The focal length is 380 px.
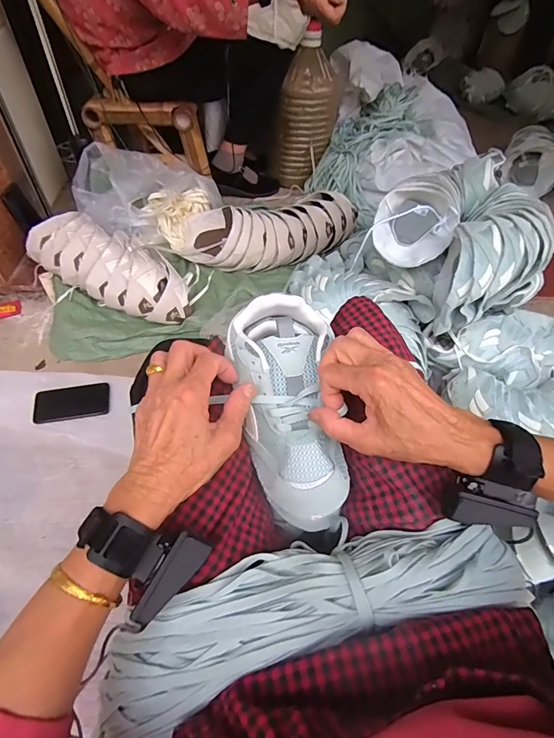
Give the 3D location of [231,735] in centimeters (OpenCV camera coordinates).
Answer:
(-2.8, 22.5, 23.5)

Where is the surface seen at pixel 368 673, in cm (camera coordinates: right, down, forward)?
(6.2, 20.7, 26.1)

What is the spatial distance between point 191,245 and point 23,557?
78.9cm

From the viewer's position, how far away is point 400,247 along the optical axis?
77.8 cm

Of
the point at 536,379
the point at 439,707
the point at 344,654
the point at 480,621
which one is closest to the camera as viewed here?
the point at 439,707

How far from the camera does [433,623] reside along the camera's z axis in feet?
0.929

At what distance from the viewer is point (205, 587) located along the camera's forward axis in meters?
0.321

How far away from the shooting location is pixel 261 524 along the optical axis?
38.3cm

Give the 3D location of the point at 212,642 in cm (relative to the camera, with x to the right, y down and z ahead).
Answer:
(-5.0, 21.1, 29.5)

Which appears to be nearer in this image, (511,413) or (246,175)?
(511,413)

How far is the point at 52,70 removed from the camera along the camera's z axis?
0.913m

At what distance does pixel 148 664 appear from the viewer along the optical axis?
298 mm

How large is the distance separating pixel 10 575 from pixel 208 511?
576 millimetres

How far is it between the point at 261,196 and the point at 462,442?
45.30 inches

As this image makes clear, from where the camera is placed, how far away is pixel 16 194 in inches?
39.90

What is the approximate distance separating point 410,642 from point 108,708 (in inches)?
9.59

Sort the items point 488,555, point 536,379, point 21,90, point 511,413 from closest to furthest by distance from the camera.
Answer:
point 488,555 < point 511,413 < point 536,379 < point 21,90

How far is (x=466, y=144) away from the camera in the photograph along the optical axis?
1198 millimetres

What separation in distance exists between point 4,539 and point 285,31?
51.61 inches

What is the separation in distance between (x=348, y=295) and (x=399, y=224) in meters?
0.175

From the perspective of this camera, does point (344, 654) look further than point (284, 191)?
No

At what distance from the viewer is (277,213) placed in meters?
0.981

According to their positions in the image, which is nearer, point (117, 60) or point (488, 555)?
point (488, 555)
